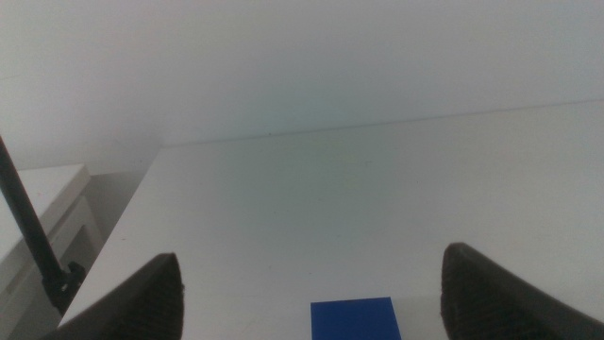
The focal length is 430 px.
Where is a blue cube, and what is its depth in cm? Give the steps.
Location: (356, 317)
Opposite edges: (310, 318), (395, 318)
Size in pixels = 395 - 310 = 85 px
True size ~ 5.0 cm
Distance from the camera = focal length * true size / size in pixels = 430 * 5.0 / 85 = 25.3 cm
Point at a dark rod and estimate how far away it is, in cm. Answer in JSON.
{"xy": [28, 227], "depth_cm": 44.9}
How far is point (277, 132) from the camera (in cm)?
62.6
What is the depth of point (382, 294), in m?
0.34
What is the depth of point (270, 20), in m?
0.55
